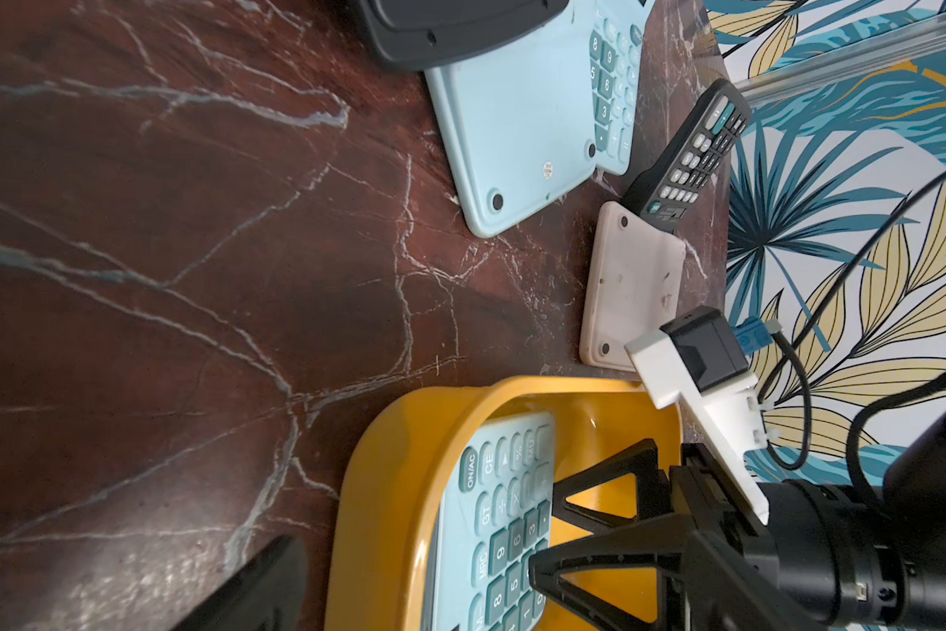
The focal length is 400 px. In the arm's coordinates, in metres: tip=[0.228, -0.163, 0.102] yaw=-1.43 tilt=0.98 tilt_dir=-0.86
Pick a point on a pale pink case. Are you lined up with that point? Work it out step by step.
Pale pink case: pixel (638, 253)
Going straight down, the gripper lands at: (410, 512)
Error right in the picture ≈ 0.254 m
Error up in the picture ≈ 0.102 m
Picture right, in the arm's axes = (cos(yaw), sin(yaw)) = (cos(-1.43), sin(-1.43)) = (0.140, -0.990)
Picture up, in the arm's axes = (-sin(yaw), cos(yaw)) = (0.990, 0.140)
Move = error right × picture right + error up × picture up = 0.254 × (0.140, -0.990) + 0.102 × (0.990, 0.140) = (0.137, -0.237) m
Goal = tip + move = (0.228, -0.163) + (0.137, -0.237) = (0.365, -0.400) m
Length of the move = √(0.137² + (-0.237)²) = 0.274 m
Lined up (within 0.02 m)? 0.274 ≥ 0.02, so no
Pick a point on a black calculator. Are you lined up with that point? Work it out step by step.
Black calculator: pixel (661, 194)
Going straight down, the gripper lands at: (410, 512)
Error right in the picture ≈ 0.281 m
Error up in the picture ≈ 0.151 m
Picture right, in the arm's axes = (cos(yaw), sin(yaw)) = (cos(-1.43), sin(-1.43)) = (0.140, -0.990)
Picture up, in the arm's axes = (-sin(yaw), cos(yaw)) = (0.990, 0.140)
Move = error right × picture right + error up × picture up = 0.281 × (0.140, -0.990) + 0.151 × (0.990, 0.140) = (0.189, -0.257) m
Goal = tip + move = (0.228, -0.163) + (0.189, -0.257) = (0.417, -0.420) m
Length of the move = √(0.189² + (-0.257)²) = 0.319 m
Lined up (within 0.02 m)? 0.319 ≥ 0.02, so no
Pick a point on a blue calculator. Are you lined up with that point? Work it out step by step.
Blue calculator: pixel (531, 130)
Going straight down, the gripper lands at: (410, 512)
Error right in the picture ≈ 0.104 m
Error up in the picture ≈ 0.146 m
Picture right, in the arm's axes = (cos(yaw), sin(yaw)) = (cos(-1.43), sin(-1.43)) = (0.140, -0.990)
Picture up, in the arm's axes = (-sin(yaw), cos(yaw)) = (0.990, 0.140)
Move = error right × picture right + error up × picture up = 0.104 × (0.140, -0.990) + 0.146 × (0.990, 0.140) = (0.159, -0.083) m
Goal = tip + move = (0.228, -0.163) + (0.159, -0.083) = (0.387, -0.246) m
Length of the move = √(0.159² + (-0.083)²) = 0.179 m
Lined up (within 0.02 m)? 0.179 ≥ 0.02, so no
